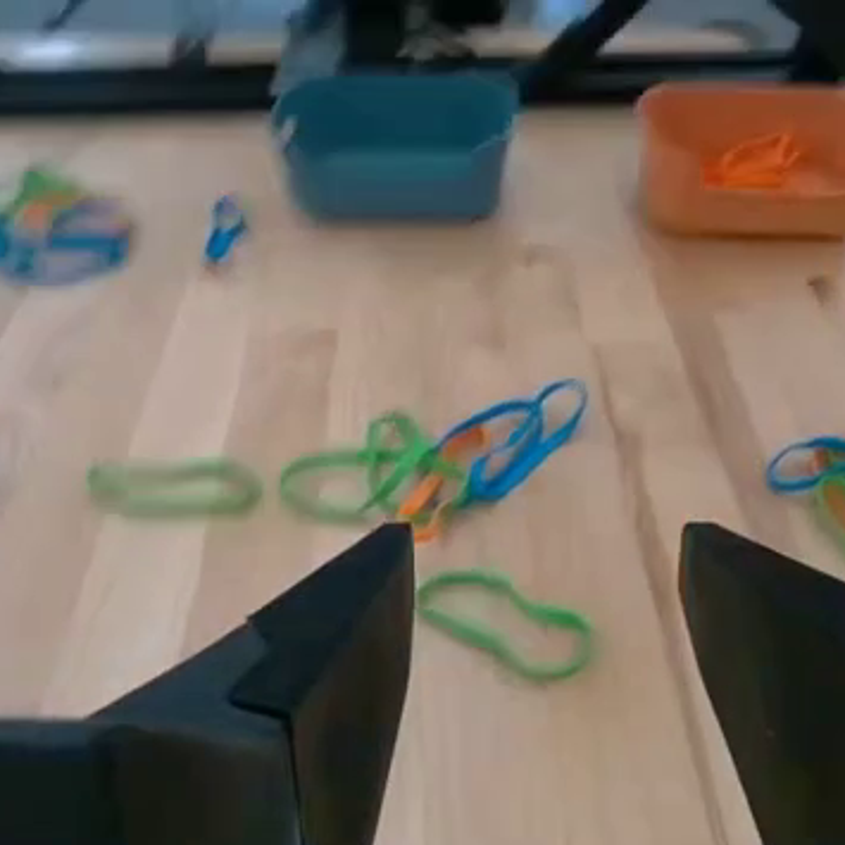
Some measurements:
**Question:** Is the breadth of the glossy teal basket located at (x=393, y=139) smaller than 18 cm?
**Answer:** yes

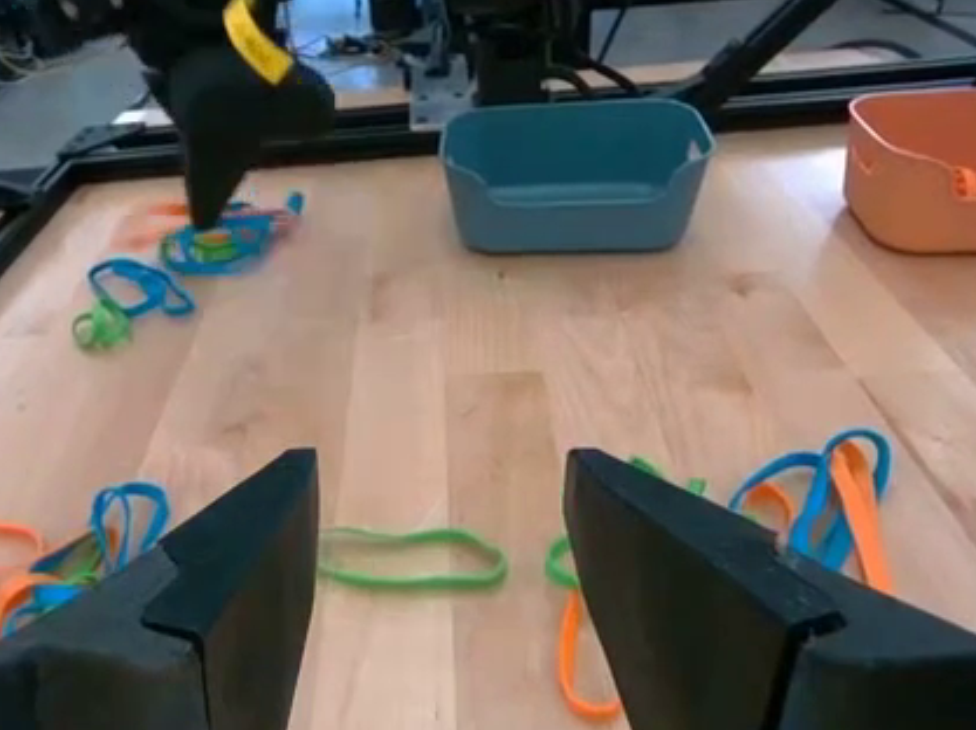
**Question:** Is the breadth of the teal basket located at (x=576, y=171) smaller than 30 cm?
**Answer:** yes

